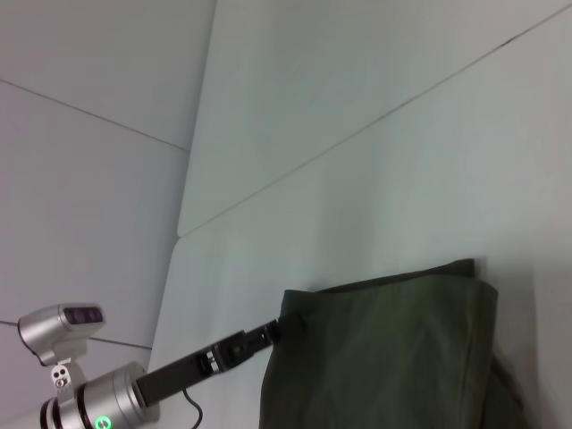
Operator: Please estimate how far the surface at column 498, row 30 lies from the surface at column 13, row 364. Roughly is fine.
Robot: around 83 centimeters
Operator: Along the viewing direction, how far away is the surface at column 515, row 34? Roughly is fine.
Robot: around 42 centimeters
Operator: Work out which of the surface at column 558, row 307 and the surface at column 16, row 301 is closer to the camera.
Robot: the surface at column 558, row 307
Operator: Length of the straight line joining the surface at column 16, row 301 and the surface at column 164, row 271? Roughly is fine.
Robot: around 25 centimeters
